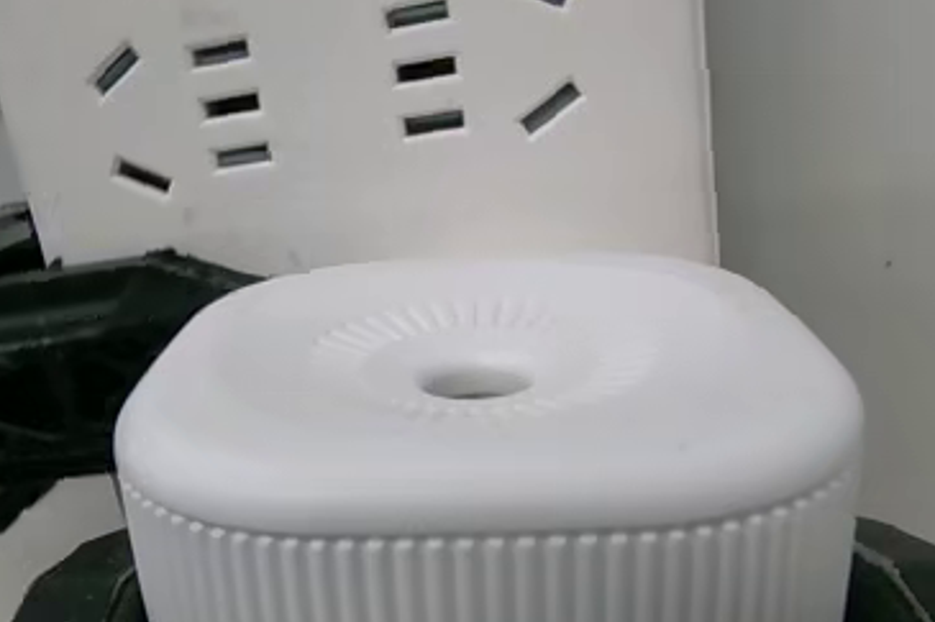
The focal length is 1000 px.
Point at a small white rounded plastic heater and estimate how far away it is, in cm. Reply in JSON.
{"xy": [490, 533], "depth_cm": 6.3}
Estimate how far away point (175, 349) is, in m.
0.09
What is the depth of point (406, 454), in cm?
6.5
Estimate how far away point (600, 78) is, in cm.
11.2
